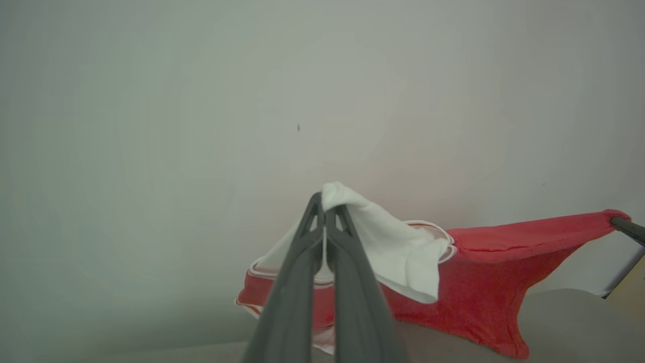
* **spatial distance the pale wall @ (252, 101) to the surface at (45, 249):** 34.0 centimeters
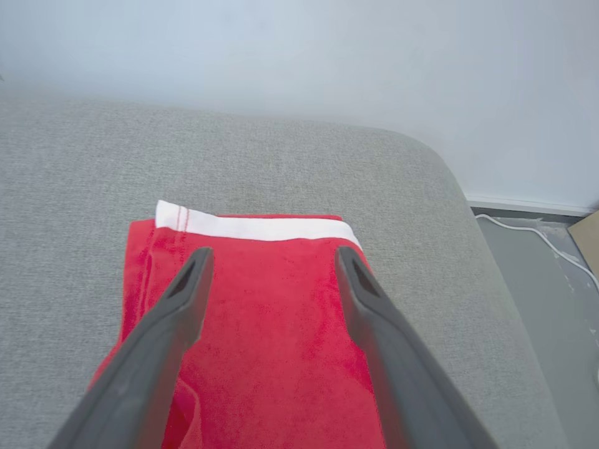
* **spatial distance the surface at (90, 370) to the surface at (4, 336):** 5.3 centimeters
